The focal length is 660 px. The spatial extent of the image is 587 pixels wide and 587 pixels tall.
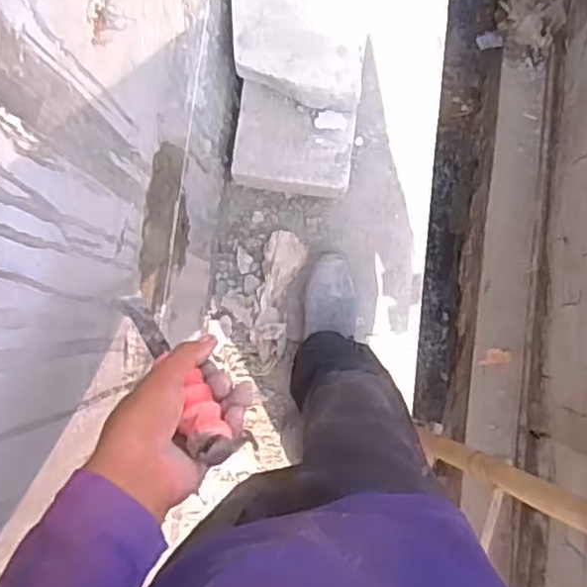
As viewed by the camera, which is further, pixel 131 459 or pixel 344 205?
pixel 344 205

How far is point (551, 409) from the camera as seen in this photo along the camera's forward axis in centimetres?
248.3

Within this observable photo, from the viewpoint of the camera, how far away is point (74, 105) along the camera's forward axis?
53.9cm

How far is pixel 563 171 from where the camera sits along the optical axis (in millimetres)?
2598

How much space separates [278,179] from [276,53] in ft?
0.66

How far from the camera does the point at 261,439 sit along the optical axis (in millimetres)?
1209

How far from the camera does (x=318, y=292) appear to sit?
1.16 metres

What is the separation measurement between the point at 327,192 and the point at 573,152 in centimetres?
179.5

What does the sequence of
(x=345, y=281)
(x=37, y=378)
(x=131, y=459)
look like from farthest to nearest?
(x=345, y=281)
(x=37, y=378)
(x=131, y=459)

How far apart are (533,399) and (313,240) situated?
1860 mm

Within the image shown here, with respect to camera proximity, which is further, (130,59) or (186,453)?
(130,59)

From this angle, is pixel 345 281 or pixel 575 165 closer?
pixel 345 281

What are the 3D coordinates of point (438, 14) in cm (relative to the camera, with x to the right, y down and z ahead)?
(29.9, -57.8, 129.4)

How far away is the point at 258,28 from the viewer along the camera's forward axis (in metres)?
0.97

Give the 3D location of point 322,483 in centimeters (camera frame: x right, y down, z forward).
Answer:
(2.7, 17.0, 61.1)

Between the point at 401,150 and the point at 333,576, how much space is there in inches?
38.16

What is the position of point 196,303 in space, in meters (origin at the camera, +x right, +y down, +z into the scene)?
(-0.150, 0.013, 1.046)

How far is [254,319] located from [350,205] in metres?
0.29

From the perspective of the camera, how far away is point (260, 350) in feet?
3.87

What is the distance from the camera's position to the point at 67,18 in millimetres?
504

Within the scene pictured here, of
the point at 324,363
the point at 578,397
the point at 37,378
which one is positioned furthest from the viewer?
the point at 578,397

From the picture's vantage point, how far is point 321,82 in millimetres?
969

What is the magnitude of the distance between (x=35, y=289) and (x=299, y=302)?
2.442 feet
